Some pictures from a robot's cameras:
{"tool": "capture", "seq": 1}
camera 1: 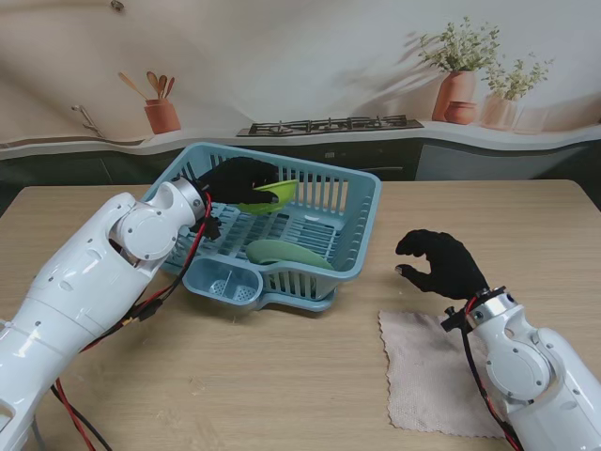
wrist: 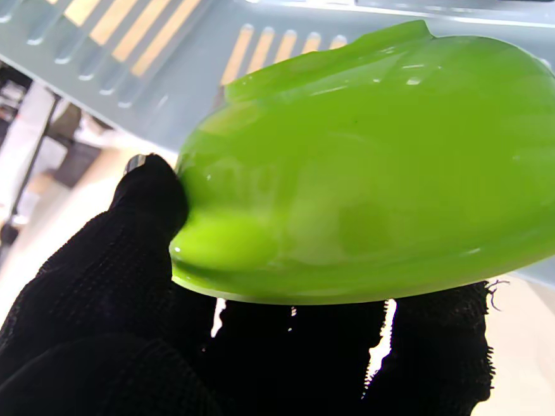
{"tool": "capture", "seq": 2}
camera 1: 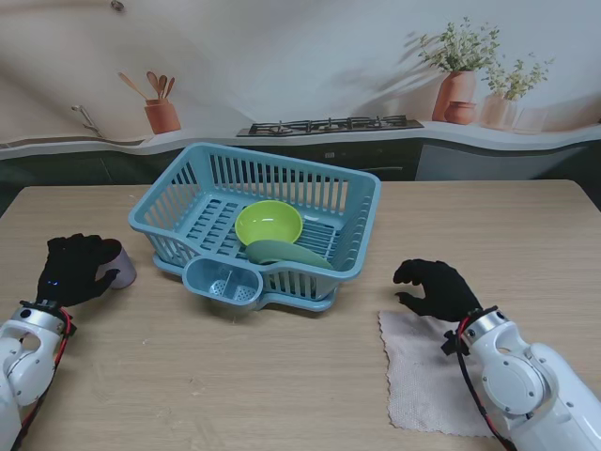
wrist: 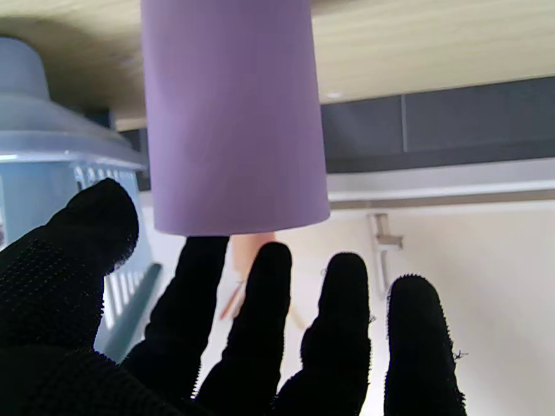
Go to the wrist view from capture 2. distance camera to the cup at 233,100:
10.7cm
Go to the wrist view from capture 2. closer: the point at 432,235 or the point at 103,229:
The point at 103,229
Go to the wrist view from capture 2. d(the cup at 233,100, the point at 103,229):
5.6cm
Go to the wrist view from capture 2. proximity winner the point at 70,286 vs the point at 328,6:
The point at 70,286
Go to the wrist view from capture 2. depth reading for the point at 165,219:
11.5cm
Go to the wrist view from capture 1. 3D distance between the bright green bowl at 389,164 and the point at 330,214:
1.9cm
